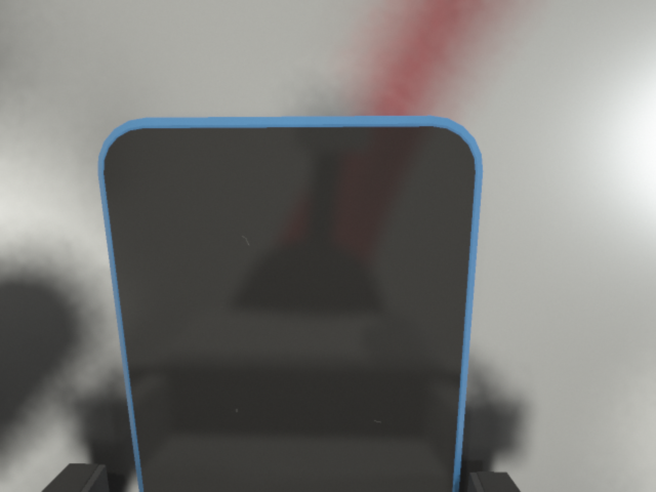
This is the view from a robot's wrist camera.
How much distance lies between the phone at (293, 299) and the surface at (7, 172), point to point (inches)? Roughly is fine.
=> 3 inches
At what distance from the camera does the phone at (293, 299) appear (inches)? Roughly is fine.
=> 4 inches
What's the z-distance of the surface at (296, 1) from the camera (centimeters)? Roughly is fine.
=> 9 centimeters
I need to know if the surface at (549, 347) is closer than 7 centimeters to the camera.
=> No
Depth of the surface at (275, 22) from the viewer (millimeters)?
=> 92 millimeters
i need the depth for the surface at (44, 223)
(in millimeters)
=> 103 millimeters
